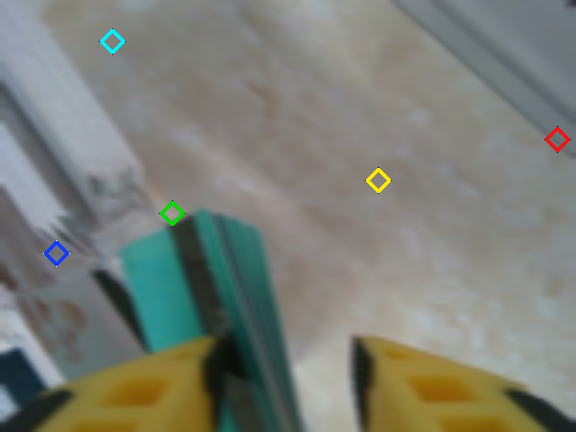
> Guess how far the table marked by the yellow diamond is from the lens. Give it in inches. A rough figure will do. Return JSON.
{"answer_in": 9}
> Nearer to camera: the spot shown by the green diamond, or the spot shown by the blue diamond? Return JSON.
{"answer": "spot shown by the blue diamond"}
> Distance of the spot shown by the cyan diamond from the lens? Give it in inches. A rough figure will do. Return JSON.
{"answer_in": 8}
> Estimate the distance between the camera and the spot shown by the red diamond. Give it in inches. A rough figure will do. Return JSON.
{"answer_in": 10}
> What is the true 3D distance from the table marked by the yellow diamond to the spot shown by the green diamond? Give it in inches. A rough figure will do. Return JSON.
{"answer_in": 5}
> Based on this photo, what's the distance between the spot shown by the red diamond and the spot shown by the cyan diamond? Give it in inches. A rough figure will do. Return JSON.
{"answer_in": 12}
